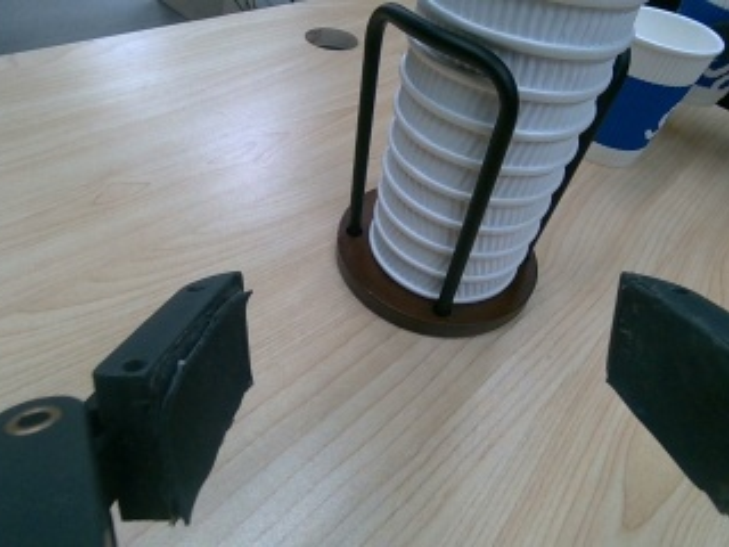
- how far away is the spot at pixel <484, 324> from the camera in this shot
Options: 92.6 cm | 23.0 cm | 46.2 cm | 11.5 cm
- 23.0 cm
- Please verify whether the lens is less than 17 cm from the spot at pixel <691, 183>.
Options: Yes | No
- No
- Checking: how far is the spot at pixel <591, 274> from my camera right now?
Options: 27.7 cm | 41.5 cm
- 27.7 cm
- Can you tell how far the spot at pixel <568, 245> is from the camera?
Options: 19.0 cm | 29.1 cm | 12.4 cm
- 29.1 cm
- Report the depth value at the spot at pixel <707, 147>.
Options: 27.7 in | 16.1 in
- 16.1 in
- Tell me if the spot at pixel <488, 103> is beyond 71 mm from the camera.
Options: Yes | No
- Yes
